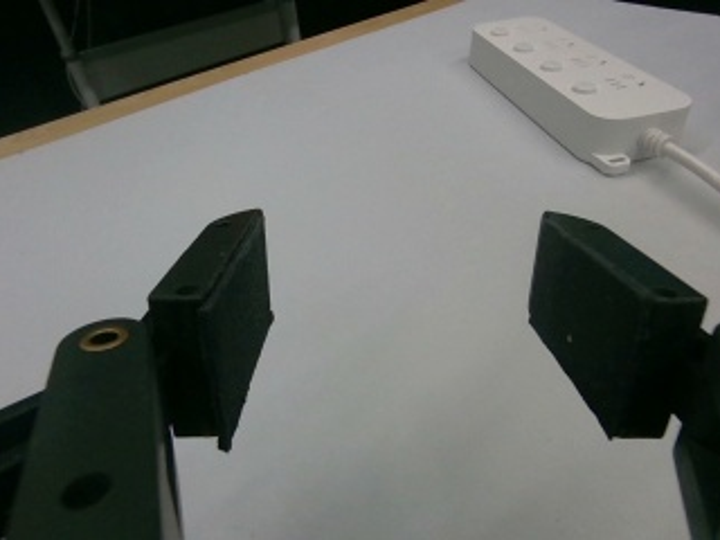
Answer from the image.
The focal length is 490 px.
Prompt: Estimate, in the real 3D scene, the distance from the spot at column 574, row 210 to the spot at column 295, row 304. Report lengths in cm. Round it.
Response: 16 centimetres

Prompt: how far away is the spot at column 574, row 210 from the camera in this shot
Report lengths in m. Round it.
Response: 0.27 metres

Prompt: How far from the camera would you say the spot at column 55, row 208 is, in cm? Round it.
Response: 32 centimetres

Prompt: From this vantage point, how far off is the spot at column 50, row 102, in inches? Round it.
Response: 52 inches

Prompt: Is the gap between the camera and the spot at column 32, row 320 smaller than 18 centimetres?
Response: nope

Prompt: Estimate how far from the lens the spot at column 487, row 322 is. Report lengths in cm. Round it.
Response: 22 centimetres

